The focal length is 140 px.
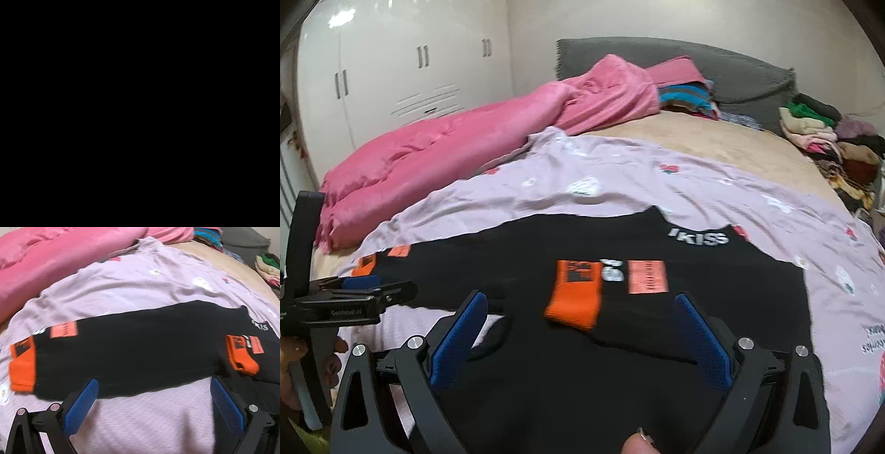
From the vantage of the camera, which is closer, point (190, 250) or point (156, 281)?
point (156, 281)

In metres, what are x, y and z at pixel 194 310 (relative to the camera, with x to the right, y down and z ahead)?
(0.102, -0.057, 0.242)

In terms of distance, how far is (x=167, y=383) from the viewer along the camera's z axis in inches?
6.64

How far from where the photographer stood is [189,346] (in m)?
0.20

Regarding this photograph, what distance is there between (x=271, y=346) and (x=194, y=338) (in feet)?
0.90

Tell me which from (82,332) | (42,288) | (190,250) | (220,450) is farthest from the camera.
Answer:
(190,250)

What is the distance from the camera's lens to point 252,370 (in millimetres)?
180

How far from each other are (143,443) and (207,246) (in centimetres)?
165.3

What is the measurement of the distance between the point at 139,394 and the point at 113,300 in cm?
17.8

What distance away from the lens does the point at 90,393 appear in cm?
10.2

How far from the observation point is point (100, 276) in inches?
11.38

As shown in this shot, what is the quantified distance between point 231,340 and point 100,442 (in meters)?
0.26

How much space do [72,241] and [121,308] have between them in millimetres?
262

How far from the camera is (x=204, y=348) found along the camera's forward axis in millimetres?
198

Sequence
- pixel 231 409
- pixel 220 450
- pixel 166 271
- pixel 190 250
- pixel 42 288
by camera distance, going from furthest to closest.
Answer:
pixel 190 250
pixel 166 271
pixel 42 288
pixel 220 450
pixel 231 409

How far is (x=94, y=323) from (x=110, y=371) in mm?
88

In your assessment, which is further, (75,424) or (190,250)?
(190,250)

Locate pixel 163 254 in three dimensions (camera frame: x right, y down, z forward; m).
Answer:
(0.076, -0.306, 0.417)

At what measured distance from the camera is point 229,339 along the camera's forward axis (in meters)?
0.22

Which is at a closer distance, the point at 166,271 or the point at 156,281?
the point at 156,281

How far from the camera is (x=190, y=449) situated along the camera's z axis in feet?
0.38

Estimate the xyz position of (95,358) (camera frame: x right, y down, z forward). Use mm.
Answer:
(-58, 23, 173)

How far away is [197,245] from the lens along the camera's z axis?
98.7cm
